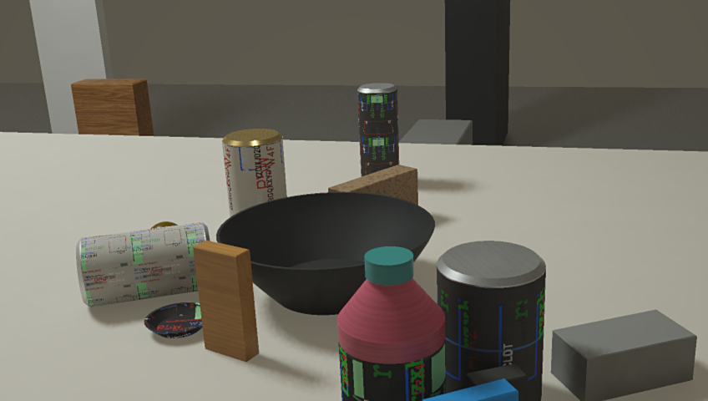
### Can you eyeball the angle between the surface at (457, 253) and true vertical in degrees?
90

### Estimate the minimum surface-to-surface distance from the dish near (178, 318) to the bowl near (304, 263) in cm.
4

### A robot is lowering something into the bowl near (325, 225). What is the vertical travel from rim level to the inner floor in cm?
6

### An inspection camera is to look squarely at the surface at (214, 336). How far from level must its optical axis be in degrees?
0

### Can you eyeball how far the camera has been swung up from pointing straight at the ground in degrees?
71

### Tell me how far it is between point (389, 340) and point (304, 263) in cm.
35

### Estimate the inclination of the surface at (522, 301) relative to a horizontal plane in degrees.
90

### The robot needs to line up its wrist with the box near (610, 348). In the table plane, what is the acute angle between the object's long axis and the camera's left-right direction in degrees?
17

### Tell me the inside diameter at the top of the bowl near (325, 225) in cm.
20

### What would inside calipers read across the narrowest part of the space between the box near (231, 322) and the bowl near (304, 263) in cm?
3

